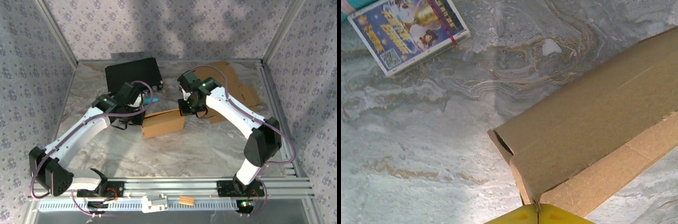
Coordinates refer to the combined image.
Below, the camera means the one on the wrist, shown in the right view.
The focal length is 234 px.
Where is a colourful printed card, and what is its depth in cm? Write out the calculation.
Position in the image: (408, 20)
Edges: (367, 47), (452, 3)
Size in the image = sqrt((452 - 367)^2 + (47 - 3)^2) = 96 px
Actual size ≈ 8.7 cm
Distance = focal length * actual size / size in the image = 234 * 8.7 / 96 = 21.2 cm
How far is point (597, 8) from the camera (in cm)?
26.2
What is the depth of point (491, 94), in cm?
25.1
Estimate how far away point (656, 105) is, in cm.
10.7
